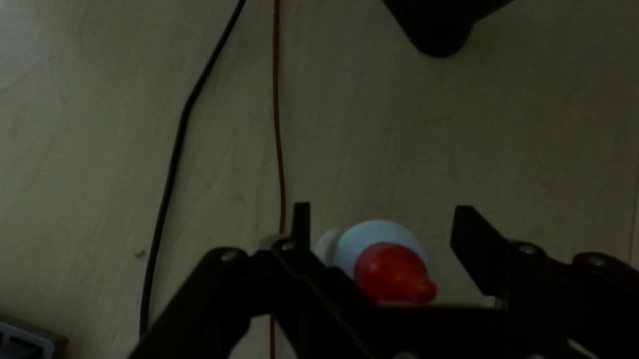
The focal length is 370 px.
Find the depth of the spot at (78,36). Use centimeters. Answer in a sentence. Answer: The camera is 24.5 cm from the spot at (78,36).
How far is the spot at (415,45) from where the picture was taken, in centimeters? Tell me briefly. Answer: Close to 25.7 cm.
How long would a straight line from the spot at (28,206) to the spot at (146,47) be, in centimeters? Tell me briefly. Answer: Around 12.5 cm, point to point.
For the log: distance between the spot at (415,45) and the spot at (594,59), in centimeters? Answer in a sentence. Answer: They're about 13.8 cm apart.
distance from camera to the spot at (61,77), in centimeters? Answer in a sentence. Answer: Its depth is about 24.1 cm.
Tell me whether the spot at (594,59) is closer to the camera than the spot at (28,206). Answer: Nope
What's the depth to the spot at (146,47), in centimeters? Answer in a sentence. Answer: The spot at (146,47) sits about 24.6 cm away.
